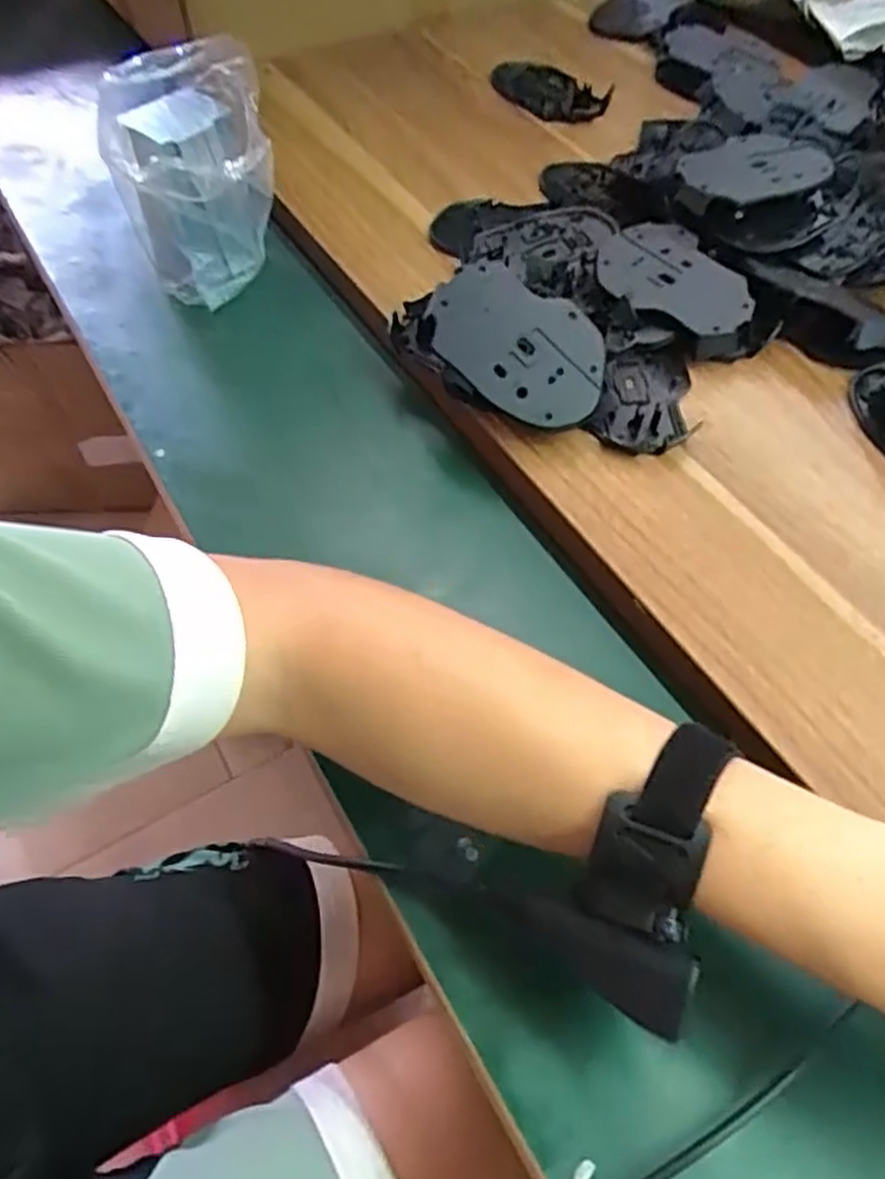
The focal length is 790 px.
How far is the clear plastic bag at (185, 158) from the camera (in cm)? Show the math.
Edge pixels: (162, 48), (216, 310)
True size ≈ 17.3 cm
Size in pixels = √((216 − 162)² + (310 − 48)²) = 268 px
Distance from the camera = focal length × true size ÷ size in pixels = 790 × 17.3 ÷ 268 = 51.0 cm
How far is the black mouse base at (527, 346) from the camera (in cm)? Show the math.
Edge pixels: (431, 301), (600, 395)
True size ≈ 11.1 cm
Size in pixels = √((600 − 431)² + (395 − 301)²) = 193 px
Distance from the camera = focal length × true size ÷ size in pixels = 790 × 11.1 ÷ 193 = 45.4 cm
